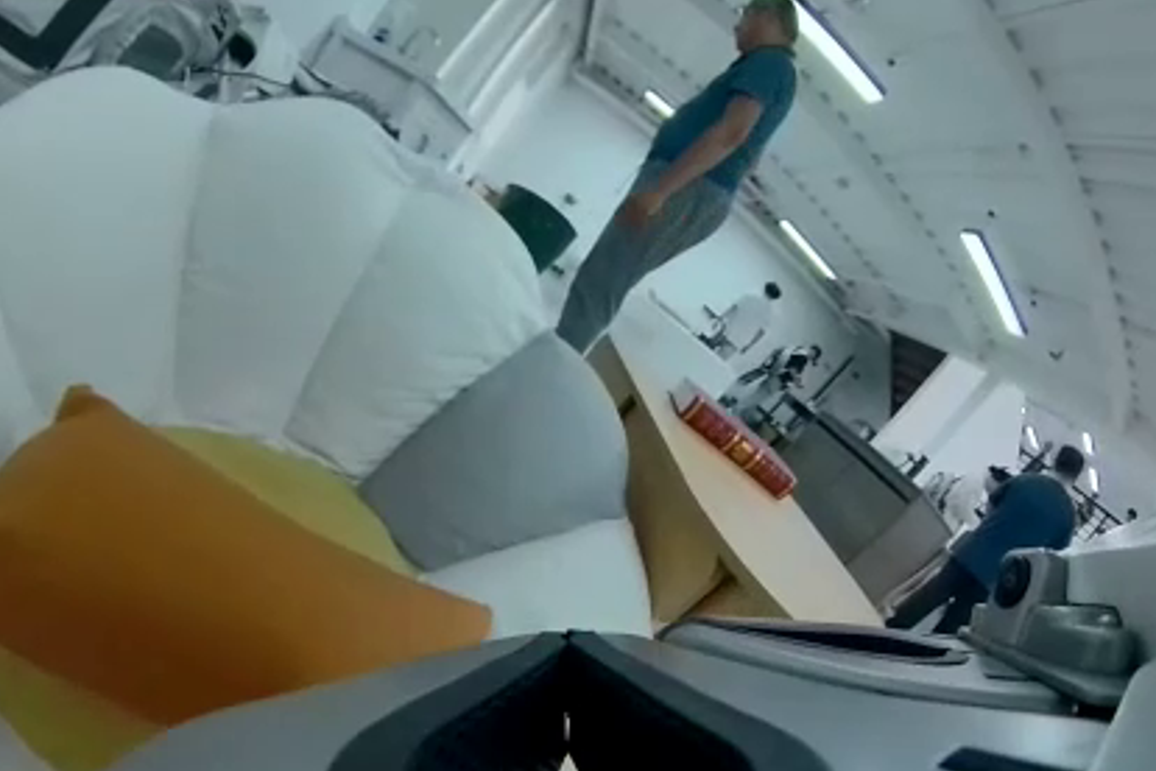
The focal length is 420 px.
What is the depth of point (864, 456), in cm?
169.1
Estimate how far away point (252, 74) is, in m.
0.55
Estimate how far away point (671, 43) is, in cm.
340.7
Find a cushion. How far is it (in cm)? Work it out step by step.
Location: (523, 459)
Opposite edges: (407, 552), (612, 403)
Span in the image = √((612 - 407)² + (552 - 403)²) = 253 px
Real span ≈ 30.8 cm
Distance = focal length · real span / span in the image = 420 · 30.8 / 253 = 51.1 cm
